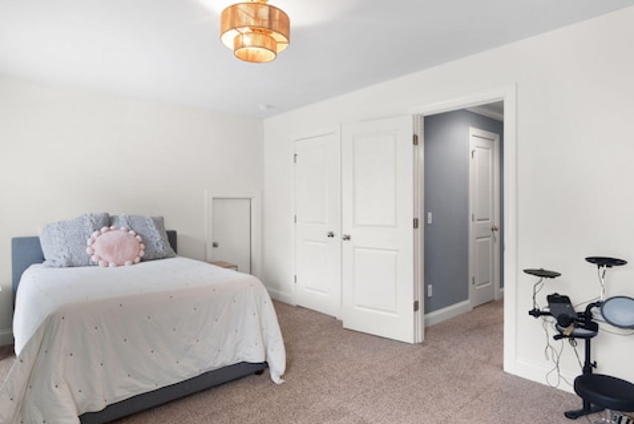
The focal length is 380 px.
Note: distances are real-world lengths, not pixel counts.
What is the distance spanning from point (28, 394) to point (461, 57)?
3.57 meters

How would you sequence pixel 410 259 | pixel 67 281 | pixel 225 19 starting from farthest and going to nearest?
pixel 410 259 → pixel 67 281 → pixel 225 19

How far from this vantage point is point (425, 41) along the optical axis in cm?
277

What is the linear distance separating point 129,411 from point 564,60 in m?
3.48

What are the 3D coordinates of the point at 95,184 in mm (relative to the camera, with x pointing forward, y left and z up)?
(3834, 2251, 284)

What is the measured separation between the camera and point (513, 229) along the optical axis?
9.17 ft

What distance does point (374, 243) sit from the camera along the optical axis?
12.1 ft

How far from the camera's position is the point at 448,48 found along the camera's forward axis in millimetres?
2889

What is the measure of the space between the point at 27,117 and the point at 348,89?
3051 mm

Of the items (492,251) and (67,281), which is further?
(492,251)

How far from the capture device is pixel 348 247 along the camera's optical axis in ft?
12.8

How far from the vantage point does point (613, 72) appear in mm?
2373

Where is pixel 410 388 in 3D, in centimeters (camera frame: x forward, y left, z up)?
(263, -63, -119)

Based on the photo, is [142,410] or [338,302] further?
[338,302]

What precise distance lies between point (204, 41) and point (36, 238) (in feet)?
7.80

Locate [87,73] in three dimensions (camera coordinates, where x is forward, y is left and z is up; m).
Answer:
(3.33, 2.04, 1.22)

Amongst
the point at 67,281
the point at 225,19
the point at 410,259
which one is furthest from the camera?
the point at 410,259

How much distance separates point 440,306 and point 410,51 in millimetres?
2623

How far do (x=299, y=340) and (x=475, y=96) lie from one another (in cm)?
254

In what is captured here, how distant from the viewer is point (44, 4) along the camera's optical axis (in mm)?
2175

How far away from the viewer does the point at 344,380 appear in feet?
8.94

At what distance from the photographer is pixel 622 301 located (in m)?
2.23

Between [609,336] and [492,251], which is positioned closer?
[609,336]
